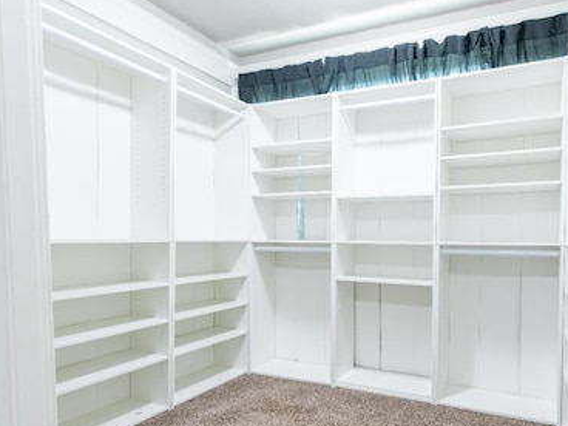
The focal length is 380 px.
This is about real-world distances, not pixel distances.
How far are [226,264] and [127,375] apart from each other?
0.95 m

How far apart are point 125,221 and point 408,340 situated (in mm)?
1935

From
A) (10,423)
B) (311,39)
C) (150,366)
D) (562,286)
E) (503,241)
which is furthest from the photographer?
(311,39)

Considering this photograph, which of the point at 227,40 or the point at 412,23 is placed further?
the point at 227,40

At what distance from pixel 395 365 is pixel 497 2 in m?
2.41

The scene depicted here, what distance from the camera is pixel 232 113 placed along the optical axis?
294cm

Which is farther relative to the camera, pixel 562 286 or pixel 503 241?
pixel 503 241

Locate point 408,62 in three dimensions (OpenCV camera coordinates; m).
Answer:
(0.82, -0.96, 2.45)

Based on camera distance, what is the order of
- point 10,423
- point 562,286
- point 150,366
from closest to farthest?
point 10,423 < point 562,286 < point 150,366

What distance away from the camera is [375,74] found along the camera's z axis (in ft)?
8.45

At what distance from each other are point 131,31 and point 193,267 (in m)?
1.51

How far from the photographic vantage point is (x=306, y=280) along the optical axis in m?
2.93

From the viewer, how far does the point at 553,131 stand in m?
2.02

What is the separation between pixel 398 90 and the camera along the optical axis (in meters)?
2.38

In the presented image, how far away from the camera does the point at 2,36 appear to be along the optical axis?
37.6 inches

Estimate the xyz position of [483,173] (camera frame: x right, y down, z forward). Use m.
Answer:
(1.27, -0.25, 2.24)

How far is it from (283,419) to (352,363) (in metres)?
0.78

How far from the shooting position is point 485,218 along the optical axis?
221 cm

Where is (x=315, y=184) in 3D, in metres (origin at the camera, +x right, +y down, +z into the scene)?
(0.27, -0.20, 2.91)

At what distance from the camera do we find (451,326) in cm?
229

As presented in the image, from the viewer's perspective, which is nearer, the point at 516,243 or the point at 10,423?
the point at 10,423

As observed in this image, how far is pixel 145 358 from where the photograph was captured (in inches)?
90.2

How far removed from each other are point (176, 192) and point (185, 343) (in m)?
1.00
